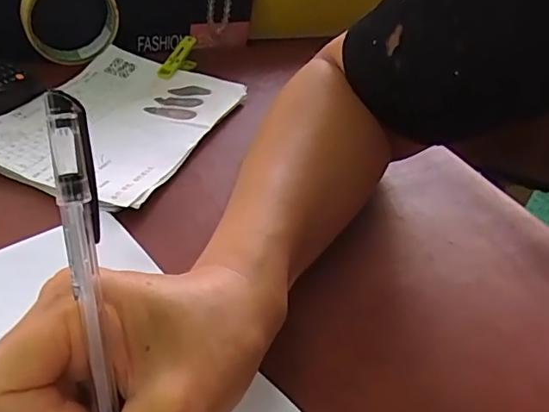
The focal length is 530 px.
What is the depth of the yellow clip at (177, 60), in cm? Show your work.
Edge pixels: (195, 37), (162, 78)
Actual span ≈ 5.1 cm
Span in the image = √((195 - 162)² + (78 - 37)²) = 53 px
Distance = focal length × actual span / span in the image = 530 × 5.1 / 53 = 51.0 cm
